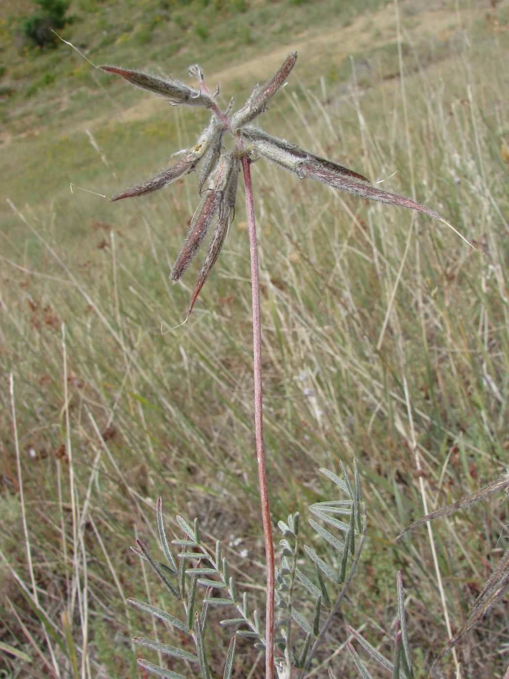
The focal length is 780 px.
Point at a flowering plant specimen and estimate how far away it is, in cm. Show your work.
Location: (229, 164)
Edge pixels: (103, 69), (440, 218)
Apparent span = √((440 − 103)² + (218 − 69)²) = 368 px
True span ≈ 7.2 cm
Distance = focal length × true span ÷ apparent span = 780 × 7.2 ÷ 368 = 15.3 cm
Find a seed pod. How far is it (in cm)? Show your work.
Location: (164, 86)
Edge pixels: (101, 66), (212, 104)
Apparent span = √((212 − 101)² + (104 − 66)²) = 117 px
True span ≈ 2.3 cm
Distance = focal length × true span ÷ apparent span = 780 × 2.3 ÷ 117 = 15.3 cm
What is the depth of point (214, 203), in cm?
15.1
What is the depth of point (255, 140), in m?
0.15
